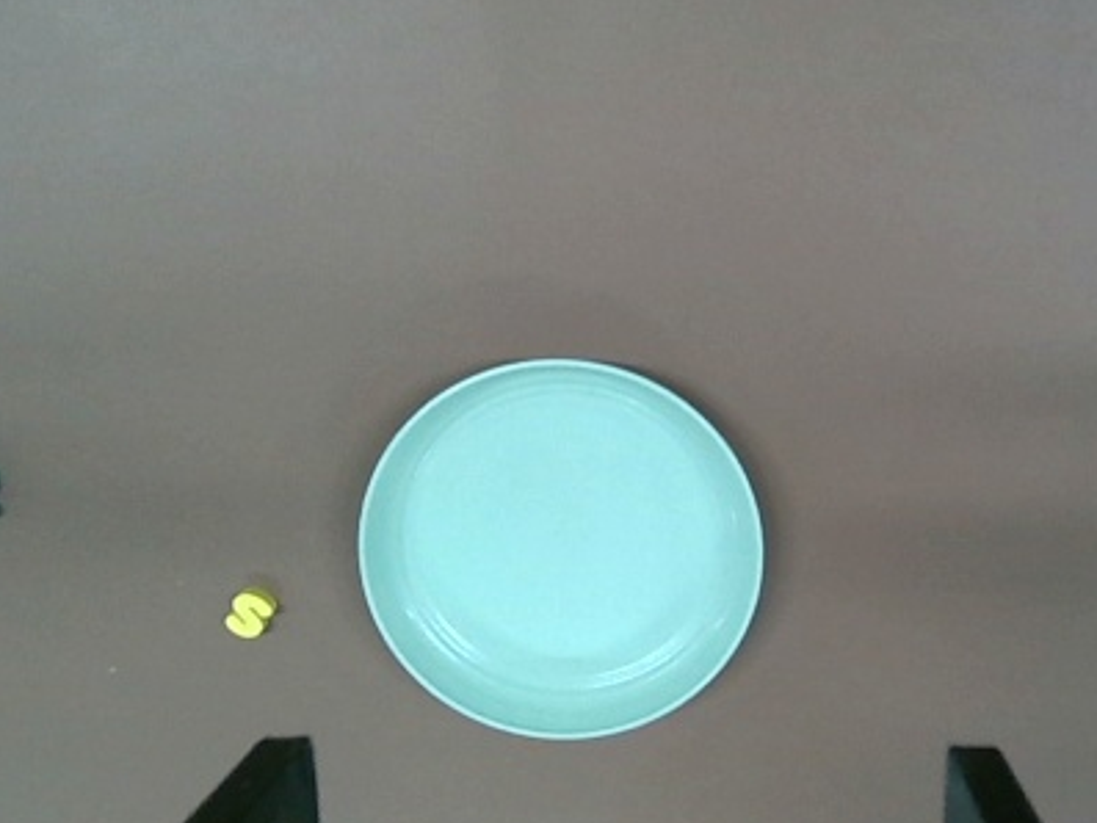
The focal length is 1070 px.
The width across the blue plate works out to 0.196 meters.
